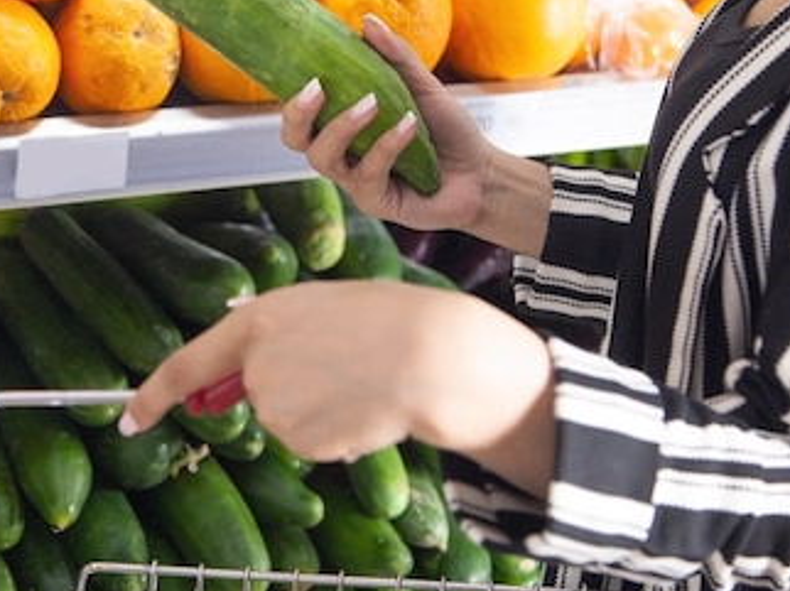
**The orange at (511,1) is how far from the camera (cm)? Return JSON.**
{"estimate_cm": 143}

**What's the physical length of the price tag holder at (72,165) (cm)? Return JSON.**
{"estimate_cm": 6}

